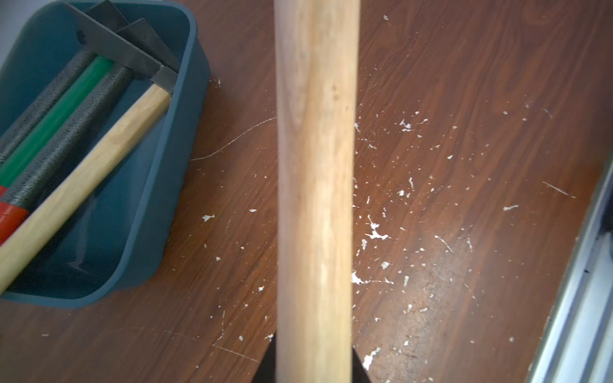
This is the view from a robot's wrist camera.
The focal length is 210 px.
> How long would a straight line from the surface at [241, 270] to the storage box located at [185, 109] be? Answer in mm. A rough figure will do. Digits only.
193
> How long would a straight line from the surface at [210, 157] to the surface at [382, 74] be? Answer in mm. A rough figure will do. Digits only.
273
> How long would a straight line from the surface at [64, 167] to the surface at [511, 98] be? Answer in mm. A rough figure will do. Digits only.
598
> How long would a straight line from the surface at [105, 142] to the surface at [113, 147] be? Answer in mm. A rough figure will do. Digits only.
8
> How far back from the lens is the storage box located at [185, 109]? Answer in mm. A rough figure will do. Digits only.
259
